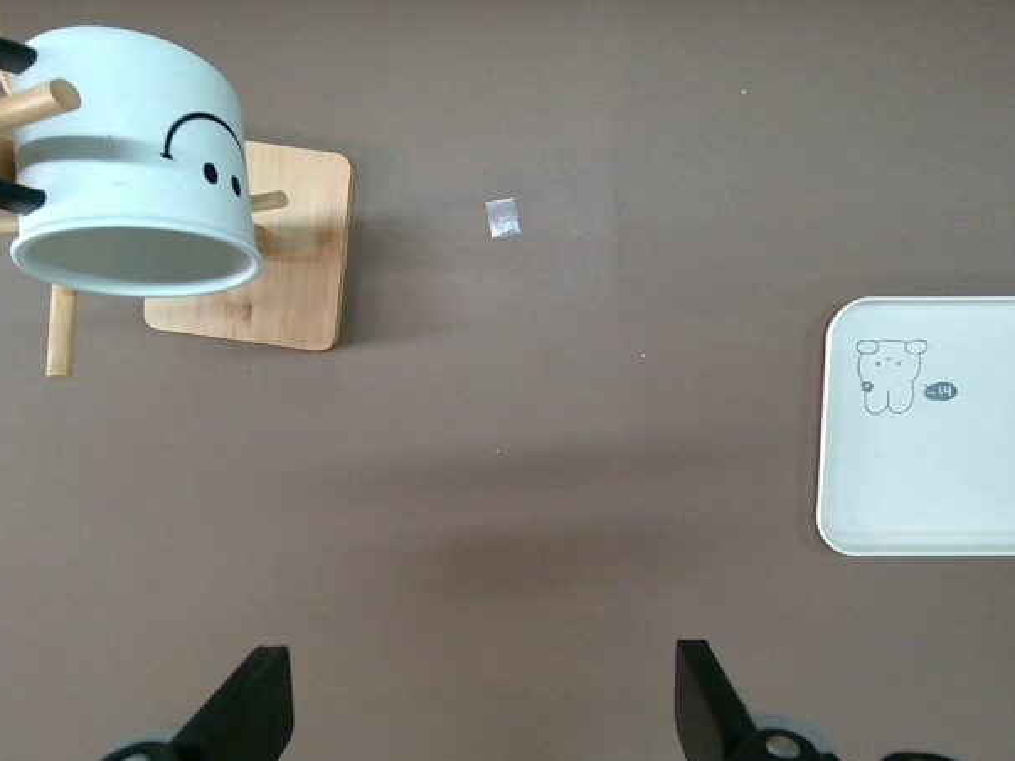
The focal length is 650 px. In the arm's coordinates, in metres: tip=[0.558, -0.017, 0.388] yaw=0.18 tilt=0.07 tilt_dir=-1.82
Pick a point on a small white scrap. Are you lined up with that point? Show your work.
Small white scrap: pixel (502, 218)
Going straight down, the gripper lands at: (529, 415)
Offset right in the picture ~ -0.020 m
Offset up in the picture ~ 0.164 m
Picture right, in the arm's axes = (cos(yaw), sin(yaw)) = (cos(0.18), sin(0.18)) = (0.984, 0.179)
Picture up, in the arm's axes = (-sin(yaw), cos(yaw)) = (-0.179, 0.984)
Move = offset right * picture right + offset up * picture up = -0.020 * (0.984, 0.179) + 0.164 * (-0.179, 0.984) = (-0.049, 0.158) m
Target = tip + move = (0.558, -0.017) + (-0.049, 0.158) = (0.509, 0.141) m
Length of the move = sqrt((-0.049)**2 + 0.158**2) = 0.165 m
Lined up (within 0.02 m)? 0.165 >= 0.02, so no
